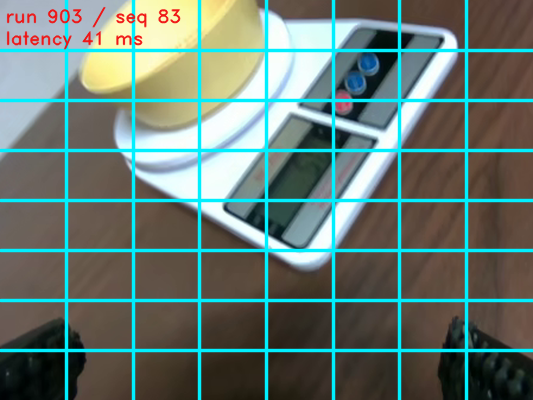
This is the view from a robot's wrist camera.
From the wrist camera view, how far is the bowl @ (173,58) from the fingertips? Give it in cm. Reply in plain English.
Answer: approx 14.7cm
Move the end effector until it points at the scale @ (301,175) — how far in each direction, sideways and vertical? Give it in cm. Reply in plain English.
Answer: Shift it 1.9cm right and 0.2cm up.
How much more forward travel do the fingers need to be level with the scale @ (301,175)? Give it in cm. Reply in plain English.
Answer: The scale @ (301,175): 11.4cm.
